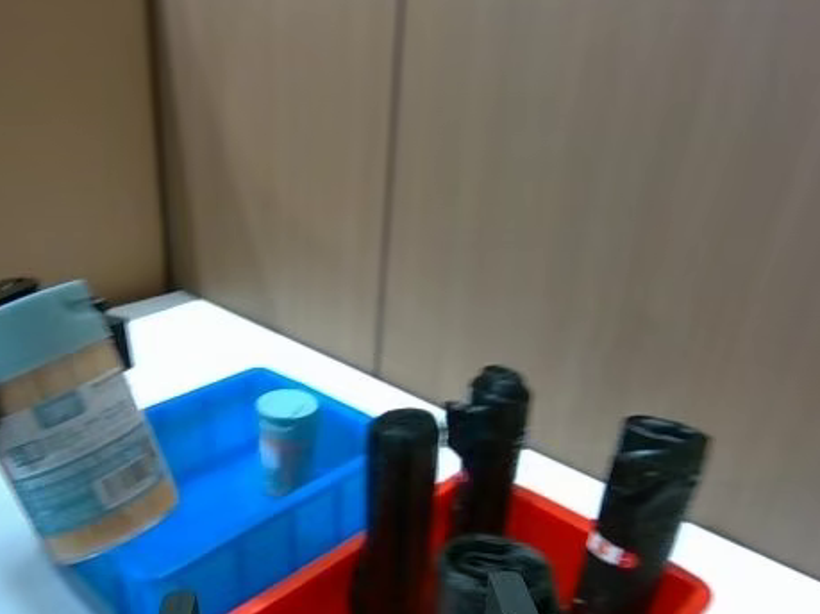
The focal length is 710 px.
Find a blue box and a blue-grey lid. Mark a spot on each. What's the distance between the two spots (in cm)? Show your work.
Blue box: pixel (229, 541), depth: about 43.1 cm
Blue-grey lid: pixel (22, 336), depth: about 20.4 cm
Gap in the image plane: about 11.5 cm
Depth gap = 43.1 - 20.4 = 22.7 cm
Distance = sqrt(gap in the image plane^2 + depth gap^2) = sqrt(11.5^2 + 22.7^2) = 25.4 cm
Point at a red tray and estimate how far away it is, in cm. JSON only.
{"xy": [301, 609], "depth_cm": 40.4}
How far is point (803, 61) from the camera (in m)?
0.43
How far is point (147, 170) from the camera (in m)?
0.93
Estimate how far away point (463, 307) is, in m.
0.68
